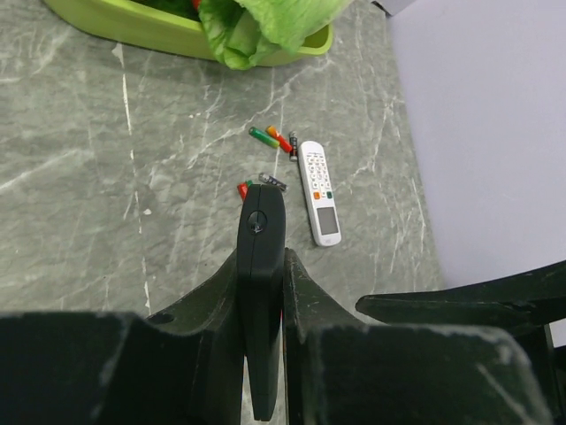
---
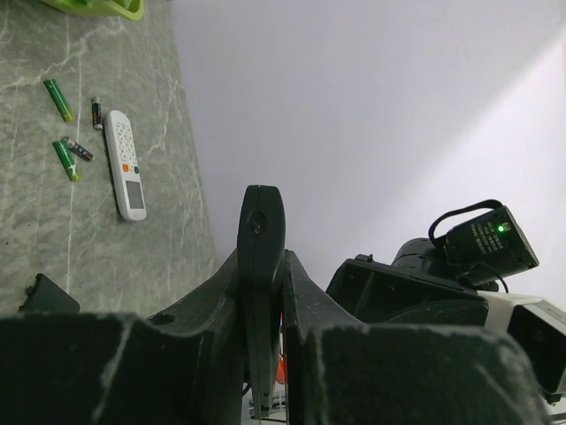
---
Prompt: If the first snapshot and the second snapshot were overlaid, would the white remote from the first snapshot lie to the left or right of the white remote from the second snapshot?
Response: right

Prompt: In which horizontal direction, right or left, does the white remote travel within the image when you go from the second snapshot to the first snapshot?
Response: right

